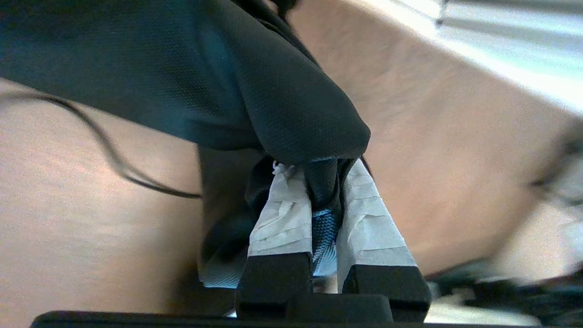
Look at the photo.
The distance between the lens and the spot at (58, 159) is 0.503 m.
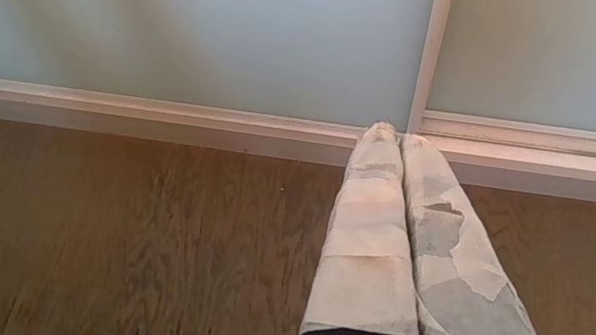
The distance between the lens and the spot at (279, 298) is 0.716 m.
